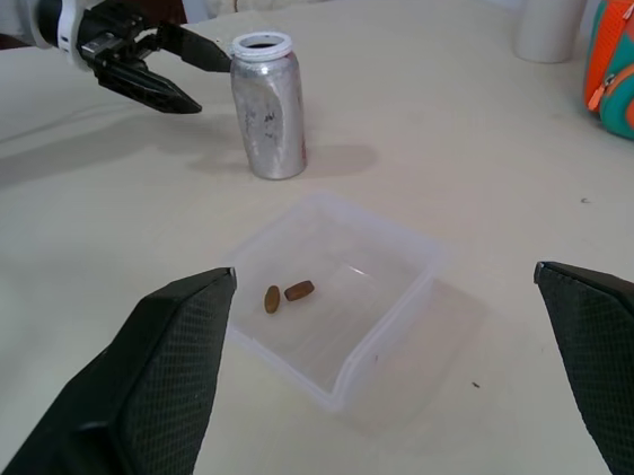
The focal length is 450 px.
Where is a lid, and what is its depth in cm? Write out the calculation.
Position in the image: (260, 45)
Edge pixels: (231, 46), (291, 46)
Size in pixels = 291 − 231 = 60 px
Physical size ≈ 4.5 cm
Depth = focal length × physical size / size in pixels = 450 × 4.5 / 60 = 33.8 cm
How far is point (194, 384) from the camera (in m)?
0.077
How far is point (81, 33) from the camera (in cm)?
33.9
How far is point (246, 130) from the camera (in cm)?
37.5
